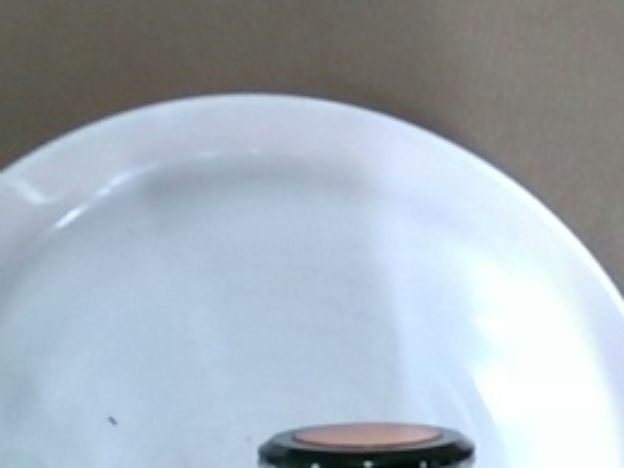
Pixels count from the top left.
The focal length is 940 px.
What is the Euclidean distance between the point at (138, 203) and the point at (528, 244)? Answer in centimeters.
~8.5 centimeters
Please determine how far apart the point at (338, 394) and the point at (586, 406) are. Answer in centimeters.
~5.7 centimeters
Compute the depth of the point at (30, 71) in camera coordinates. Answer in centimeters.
~22.5 centimeters
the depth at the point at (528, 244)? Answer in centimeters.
~20.1 centimeters
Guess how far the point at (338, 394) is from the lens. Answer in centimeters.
~21.2 centimeters
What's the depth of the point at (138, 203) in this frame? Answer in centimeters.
~21.2 centimeters
